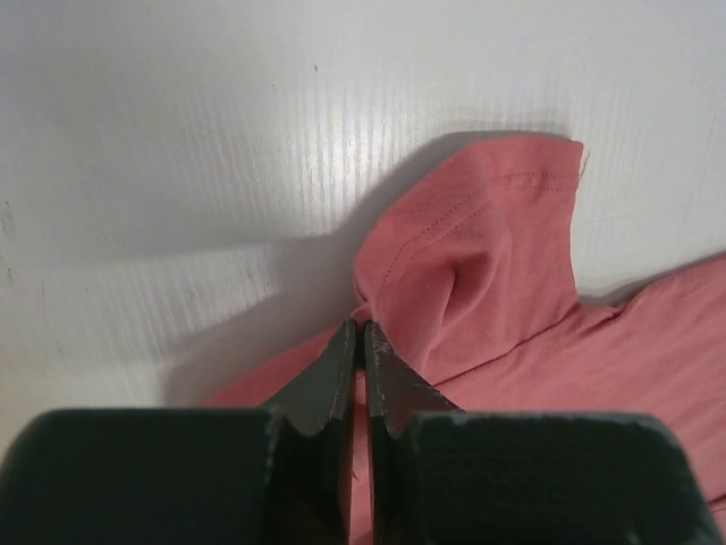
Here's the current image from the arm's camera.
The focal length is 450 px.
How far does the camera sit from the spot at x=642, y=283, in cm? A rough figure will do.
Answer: About 24 cm
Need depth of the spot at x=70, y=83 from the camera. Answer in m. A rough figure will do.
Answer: About 0.13 m
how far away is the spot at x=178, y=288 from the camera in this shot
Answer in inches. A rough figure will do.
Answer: About 7 in
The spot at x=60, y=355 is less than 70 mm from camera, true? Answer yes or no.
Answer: No
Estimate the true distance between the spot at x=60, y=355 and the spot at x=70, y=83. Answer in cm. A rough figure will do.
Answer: About 10 cm
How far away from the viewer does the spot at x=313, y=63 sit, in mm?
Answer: About 150 mm
